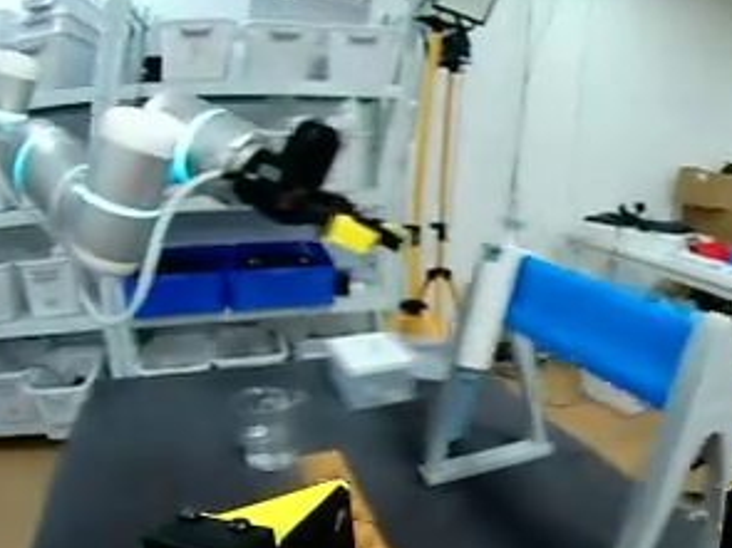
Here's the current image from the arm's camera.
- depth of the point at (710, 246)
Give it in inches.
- 76.0 in
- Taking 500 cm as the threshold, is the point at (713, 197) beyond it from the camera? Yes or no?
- no
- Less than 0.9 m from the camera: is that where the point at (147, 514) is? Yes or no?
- yes
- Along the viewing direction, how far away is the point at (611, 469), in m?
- 0.544 m
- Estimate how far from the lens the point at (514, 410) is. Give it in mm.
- 716 mm
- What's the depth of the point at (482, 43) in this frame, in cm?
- 254.8 cm
